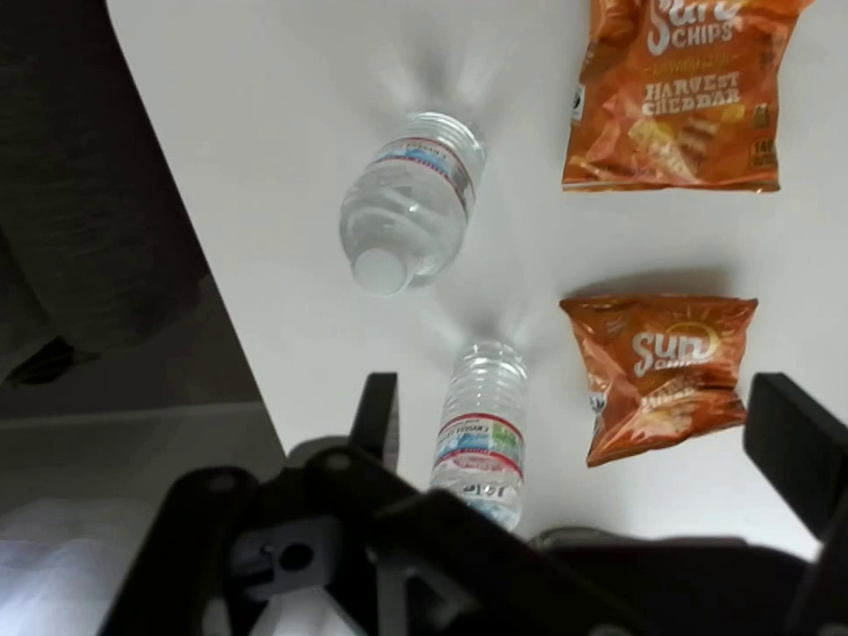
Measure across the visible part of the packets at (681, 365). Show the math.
Actual size ≈ 11.3 cm
Endpoints: (589, 381), (742, 356)
Size in the image = √((742 − 589)² + (381 − 356)²) = 155 px
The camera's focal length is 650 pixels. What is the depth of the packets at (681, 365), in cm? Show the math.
Distance from the camera = focal length × actual size / size in the image = 650 × 11.3 / 155 = 47.4 cm
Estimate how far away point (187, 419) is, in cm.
164.5
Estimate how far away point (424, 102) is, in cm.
43.5
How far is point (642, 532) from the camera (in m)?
0.62
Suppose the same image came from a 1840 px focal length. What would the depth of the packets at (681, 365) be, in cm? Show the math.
Distance from the camera = focal length × actual size / size in the image = 1840 × 11.3 / 155 = 134.1 cm
